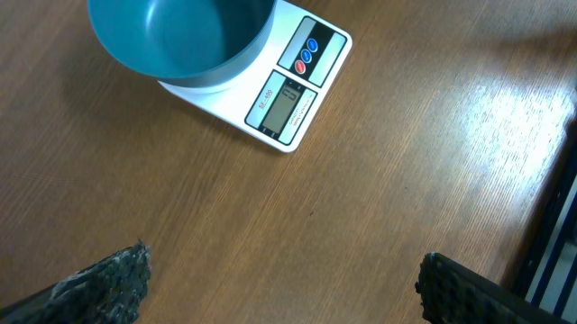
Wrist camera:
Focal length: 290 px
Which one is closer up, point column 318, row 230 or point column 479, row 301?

point column 479, row 301

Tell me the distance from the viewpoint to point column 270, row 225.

about 314mm

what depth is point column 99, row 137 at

about 340mm

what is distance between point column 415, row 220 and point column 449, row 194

about 46mm

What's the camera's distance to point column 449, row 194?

about 311mm

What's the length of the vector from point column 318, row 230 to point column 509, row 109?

about 252mm

